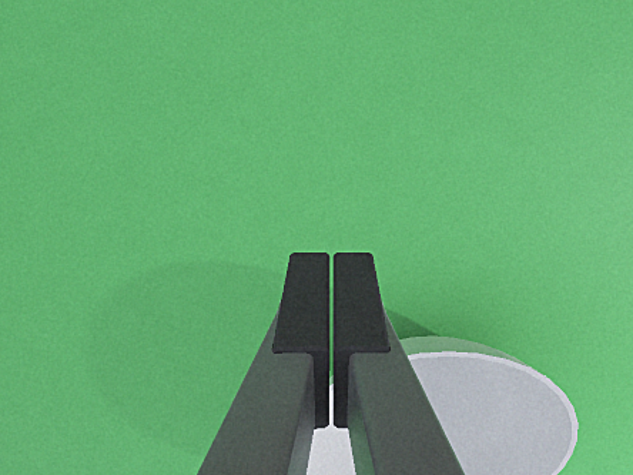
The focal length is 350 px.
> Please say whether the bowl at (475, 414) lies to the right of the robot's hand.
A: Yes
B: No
A
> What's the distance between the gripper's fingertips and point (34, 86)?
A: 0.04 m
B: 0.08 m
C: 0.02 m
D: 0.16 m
D
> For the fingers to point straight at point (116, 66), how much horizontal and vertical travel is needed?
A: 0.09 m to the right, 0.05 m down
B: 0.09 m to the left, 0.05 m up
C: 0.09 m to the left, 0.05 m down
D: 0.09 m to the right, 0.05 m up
B
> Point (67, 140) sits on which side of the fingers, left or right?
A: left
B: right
A
